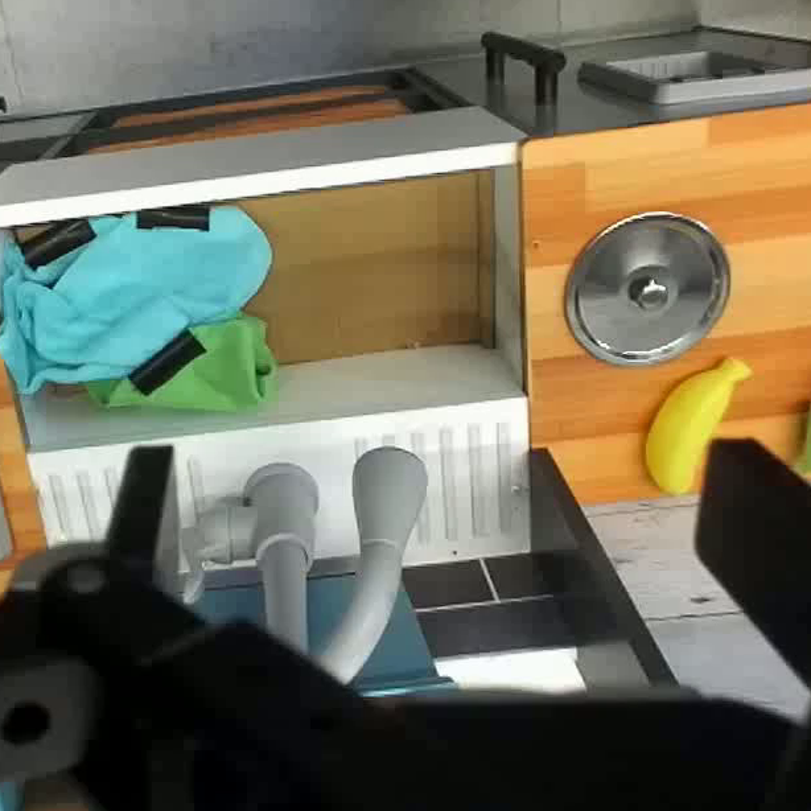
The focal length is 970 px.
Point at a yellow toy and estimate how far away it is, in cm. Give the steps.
Position in the image: (692, 411)
Opposite edges: (657, 484), (721, 361)
Apparent size = √((721 - 657)² + (484 - 361)²) = 139 px
Physical size ≈ 9.1 cm
Distance = focal length · physical size / apparent size = 970 · 9.1 / 139 = 63.5 cm
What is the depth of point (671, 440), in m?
0.627
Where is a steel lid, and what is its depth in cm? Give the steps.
Position in the image: (651, 268)
Opposite edges: (565, 289), (728, 289)
Apparent size = 728 - 565 = 163 px
Physical size ≈ 9.9 cm
Distance = focal length · physical size / apparent size = 970 · 9.9 / 163 = 58.9 cm
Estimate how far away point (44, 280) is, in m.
0.659
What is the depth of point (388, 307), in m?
0.696
